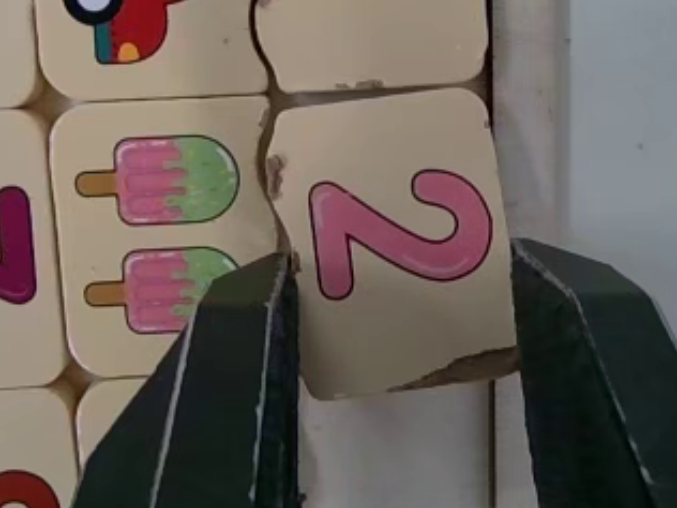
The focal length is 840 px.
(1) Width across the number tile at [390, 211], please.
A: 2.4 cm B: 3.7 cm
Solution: A
